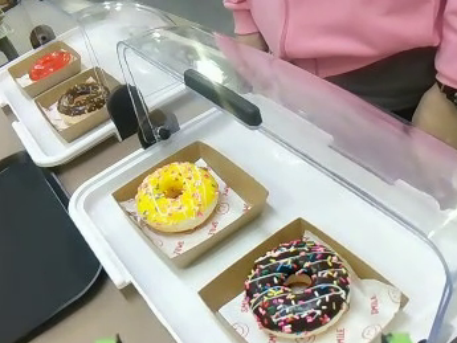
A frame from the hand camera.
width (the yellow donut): 9.3 centimeters
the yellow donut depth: 53.6 centimeters
